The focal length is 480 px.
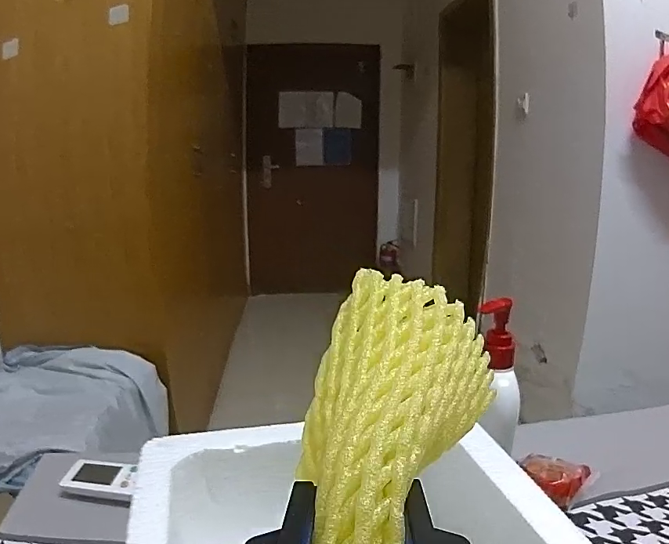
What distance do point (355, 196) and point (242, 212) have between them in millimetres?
895

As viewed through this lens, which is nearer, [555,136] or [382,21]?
[555,136]

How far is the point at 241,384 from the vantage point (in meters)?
2.343

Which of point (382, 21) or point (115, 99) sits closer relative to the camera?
point (115, 99)

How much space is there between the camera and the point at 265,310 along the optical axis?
3.556 m

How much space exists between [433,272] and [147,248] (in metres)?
1.969

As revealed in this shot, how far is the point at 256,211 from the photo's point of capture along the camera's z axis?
3.806 m

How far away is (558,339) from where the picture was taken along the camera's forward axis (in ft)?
4.904

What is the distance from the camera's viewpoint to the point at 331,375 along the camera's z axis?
0.406ft

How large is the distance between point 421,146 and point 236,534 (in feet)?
10.275

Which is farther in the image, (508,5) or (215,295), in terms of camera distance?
(215,295)

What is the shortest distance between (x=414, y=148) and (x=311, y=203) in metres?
0.961

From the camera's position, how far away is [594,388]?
54.34 inches

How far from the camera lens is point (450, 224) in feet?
9.233

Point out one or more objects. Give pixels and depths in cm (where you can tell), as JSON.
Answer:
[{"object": "remote", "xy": [99, 480], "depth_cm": 40.6}, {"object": "yellow foam net sleeve", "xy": [387, 452]}, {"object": "white foam box", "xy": [516, 531], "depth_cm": 17.0}]

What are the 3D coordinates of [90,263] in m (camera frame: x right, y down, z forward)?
(-0.705, -0.051, 1.279)

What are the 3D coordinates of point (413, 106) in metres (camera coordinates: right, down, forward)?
(0.549, -1.221, 3.339)

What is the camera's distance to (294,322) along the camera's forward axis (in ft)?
10.800
